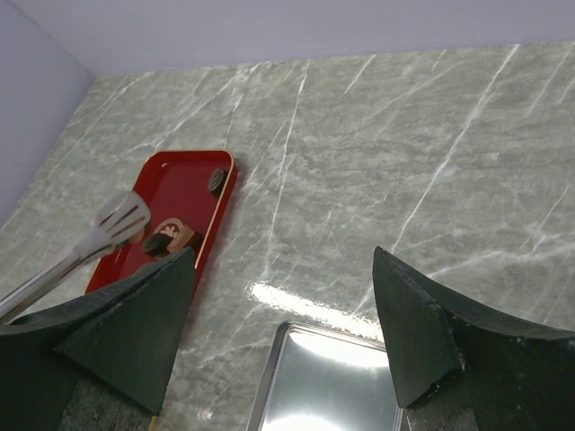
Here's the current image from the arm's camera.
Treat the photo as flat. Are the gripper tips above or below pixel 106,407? In the photo, the gripper tips are above pixel 106,407.
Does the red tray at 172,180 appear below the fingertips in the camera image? No.
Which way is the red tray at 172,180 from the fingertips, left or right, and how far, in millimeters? Approximately 167 millimeters to the left.
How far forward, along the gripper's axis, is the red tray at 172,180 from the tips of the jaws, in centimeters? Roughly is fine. 27 centimeters in the pointing direction.
